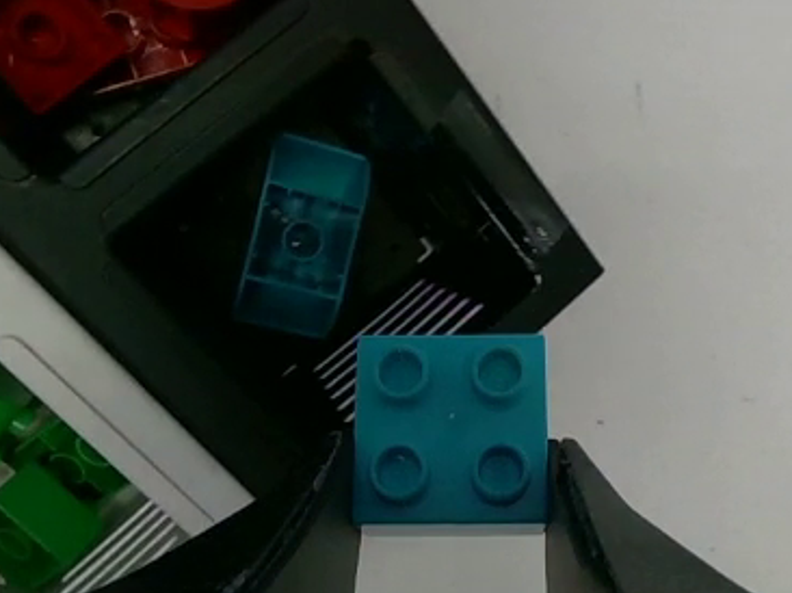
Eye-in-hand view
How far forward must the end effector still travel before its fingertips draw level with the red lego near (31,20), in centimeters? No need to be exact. 13 centimeters.
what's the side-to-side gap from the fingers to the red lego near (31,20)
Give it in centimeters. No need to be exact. 12 centimeters left.
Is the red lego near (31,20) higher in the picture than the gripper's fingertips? Yes.
